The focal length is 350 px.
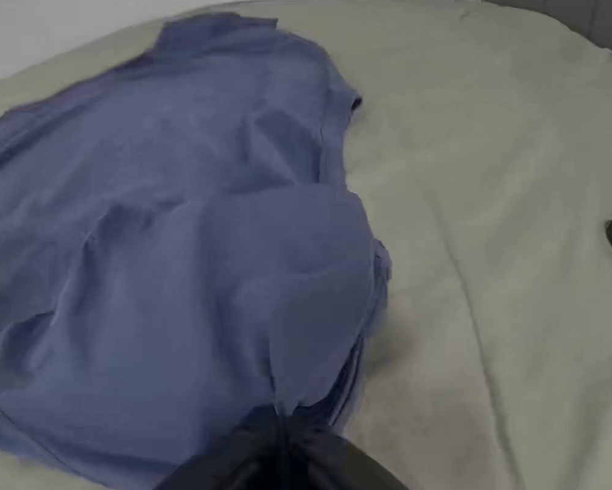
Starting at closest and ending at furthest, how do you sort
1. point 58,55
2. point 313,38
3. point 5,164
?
1. point 5,164
2. point 313,38
3. point 58,55

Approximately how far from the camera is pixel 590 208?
19.8cm

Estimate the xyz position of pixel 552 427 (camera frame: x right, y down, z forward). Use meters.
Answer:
(0.111, 0.079, 0.114)

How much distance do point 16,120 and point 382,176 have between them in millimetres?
461

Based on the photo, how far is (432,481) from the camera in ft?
0.355

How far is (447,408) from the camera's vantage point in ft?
0.417

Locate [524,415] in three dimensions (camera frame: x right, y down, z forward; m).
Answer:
(0.097, 0.073, 0.120)

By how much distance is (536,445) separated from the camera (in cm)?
11.1

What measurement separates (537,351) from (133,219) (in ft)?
0.753

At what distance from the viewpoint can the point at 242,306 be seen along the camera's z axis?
143 millimetres

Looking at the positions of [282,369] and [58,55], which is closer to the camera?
[282,369]

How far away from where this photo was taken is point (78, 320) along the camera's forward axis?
15.3 centimetres

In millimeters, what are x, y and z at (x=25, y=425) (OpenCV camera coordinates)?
(-141, 90, 119)

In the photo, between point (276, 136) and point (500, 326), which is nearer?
point (500, 326)

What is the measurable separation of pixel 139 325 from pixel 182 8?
3.377ft

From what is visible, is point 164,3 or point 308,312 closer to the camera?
point 308,312

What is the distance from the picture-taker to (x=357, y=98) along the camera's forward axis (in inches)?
11.04

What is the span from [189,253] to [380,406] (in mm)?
111

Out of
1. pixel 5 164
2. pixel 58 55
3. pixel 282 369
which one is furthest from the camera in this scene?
pixel 58 55

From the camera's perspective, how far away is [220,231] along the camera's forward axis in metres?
0.164

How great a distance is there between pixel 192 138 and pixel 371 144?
0.135 metres

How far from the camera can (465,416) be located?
0.406 ft
